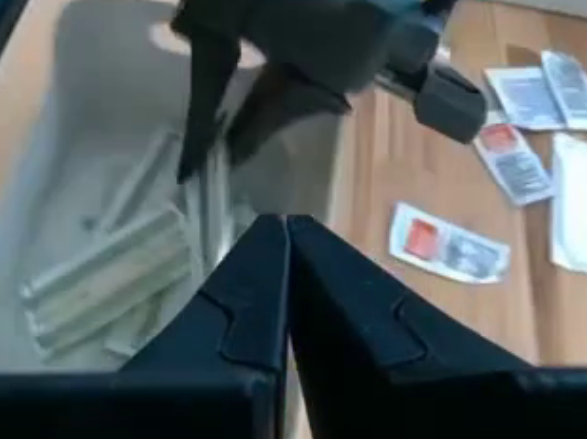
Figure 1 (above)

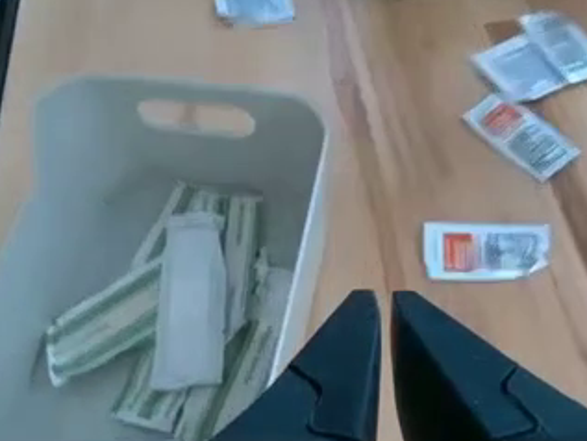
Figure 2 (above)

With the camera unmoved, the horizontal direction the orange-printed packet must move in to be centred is left.
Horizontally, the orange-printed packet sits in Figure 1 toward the right.
